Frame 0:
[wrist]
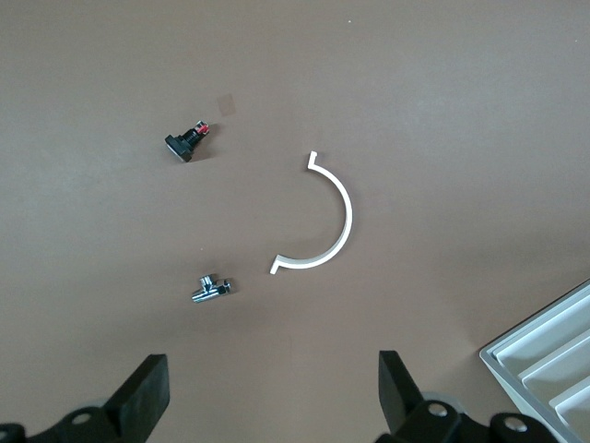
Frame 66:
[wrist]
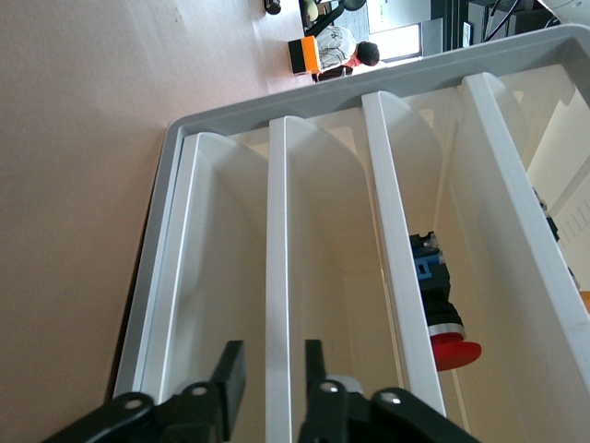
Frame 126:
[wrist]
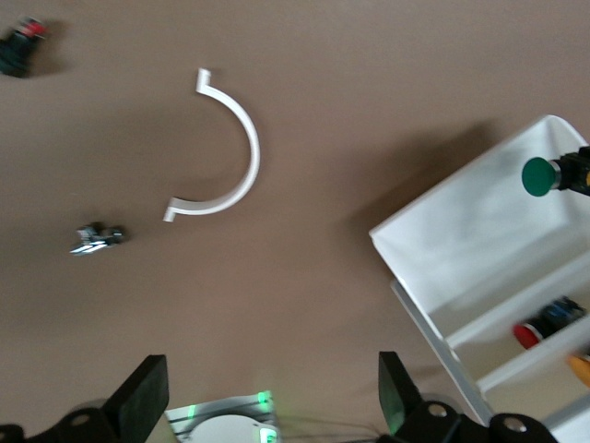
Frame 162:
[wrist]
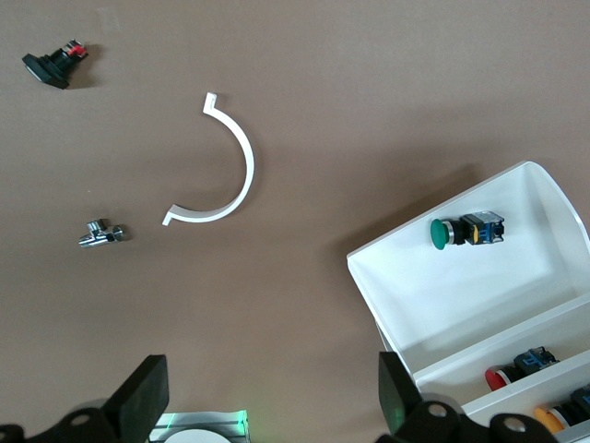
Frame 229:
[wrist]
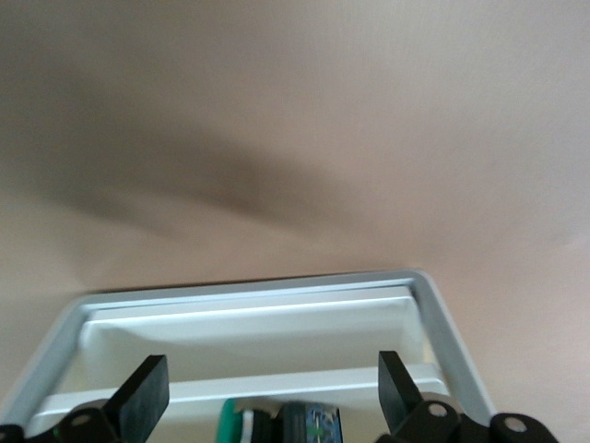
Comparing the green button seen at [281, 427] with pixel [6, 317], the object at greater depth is pixel [6, 317].
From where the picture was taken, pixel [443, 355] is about 225 mm away.
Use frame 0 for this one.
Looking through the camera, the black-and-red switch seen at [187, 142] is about 513 mm away.
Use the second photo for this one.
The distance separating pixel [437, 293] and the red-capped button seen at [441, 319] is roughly 15 mm.
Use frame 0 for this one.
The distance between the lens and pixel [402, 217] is 550 mm.
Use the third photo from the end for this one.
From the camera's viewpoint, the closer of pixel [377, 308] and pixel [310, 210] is pixel [310, 210].
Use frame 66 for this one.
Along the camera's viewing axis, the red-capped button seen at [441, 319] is 196 mm out.
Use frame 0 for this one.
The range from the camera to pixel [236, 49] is 524 mm.
